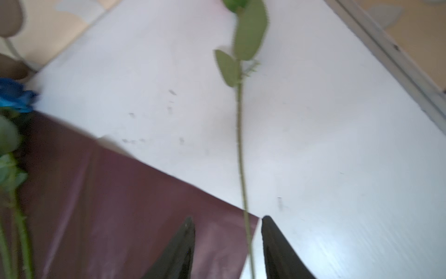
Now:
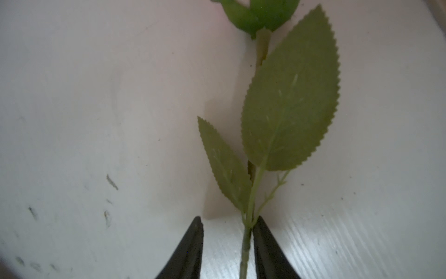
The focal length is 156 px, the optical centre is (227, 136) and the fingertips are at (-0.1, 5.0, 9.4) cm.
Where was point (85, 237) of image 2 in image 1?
[159, 121]
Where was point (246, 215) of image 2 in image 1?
[235, 84]
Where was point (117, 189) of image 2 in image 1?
[175, 95]
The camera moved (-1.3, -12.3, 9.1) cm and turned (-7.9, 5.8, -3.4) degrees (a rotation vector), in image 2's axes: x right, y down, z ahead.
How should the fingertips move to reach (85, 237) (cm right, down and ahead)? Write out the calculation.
Match in image 1: (159, 121)
Lens distortion: small
With the camera's turn undone = (159, 121) rotated by (7.9, -5.8, 3.4) degrees = (139, 93)
Parallax in y = 93 - 237 = -144 px
Pixels from centre = 93 - 136 = -43 px
Depth = (focal length · move down - pixels from centre · move ahead) / parallax = (156 · (-12.3) - (-43) · 9.1) / (-144) = (-1918.8 - (-391.3)) / (-144) = -1527.5 / (-144) = 10.6 cm
Right of the camera ≈ -9.7 cm
Down from the camera ≈ 6.4 cm
Offset = (right, down, depth) - fingertips = (-9.7, 6.4, 10.6) - (-0.1, 5.0, 9.4) = (-9.6, 1.4, 1.2) cm
Would closing now pinch that exact spot? no
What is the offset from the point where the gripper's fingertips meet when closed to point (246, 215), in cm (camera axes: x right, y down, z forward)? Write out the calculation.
Match in image 1: (235, 84)
Lens distortion: small, but non-square pixels can throw off triangulation
Depth ≈ 8.8 cm
Right of the camera ≈ 1.1 cm
Down from the camera ≈ 4.2 cm
Offset = (right, down, depth) - fingertips = (1.1, 4.2, 8.8) - (-0.1, 5.0, 9.4) = (1.2, -0.8, -0.6) cm
Would closing now pinch that exact spot? maybe
